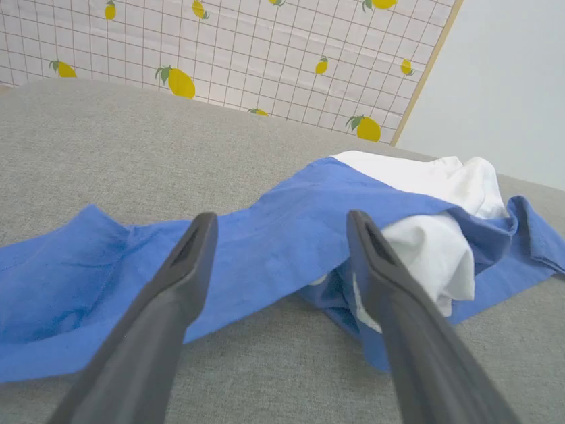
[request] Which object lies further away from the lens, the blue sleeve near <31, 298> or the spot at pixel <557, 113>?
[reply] The spot at pixel <557, 113>.
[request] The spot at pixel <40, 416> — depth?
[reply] 0.156m.
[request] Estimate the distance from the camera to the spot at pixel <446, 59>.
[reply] 1.063m.
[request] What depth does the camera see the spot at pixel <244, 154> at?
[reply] 0.370m.
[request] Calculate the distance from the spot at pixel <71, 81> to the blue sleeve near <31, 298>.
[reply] 0.416m.
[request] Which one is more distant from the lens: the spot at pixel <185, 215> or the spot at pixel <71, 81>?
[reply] The spot at pixel <71, 81>.
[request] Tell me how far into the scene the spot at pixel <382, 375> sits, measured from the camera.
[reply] 0.214m.
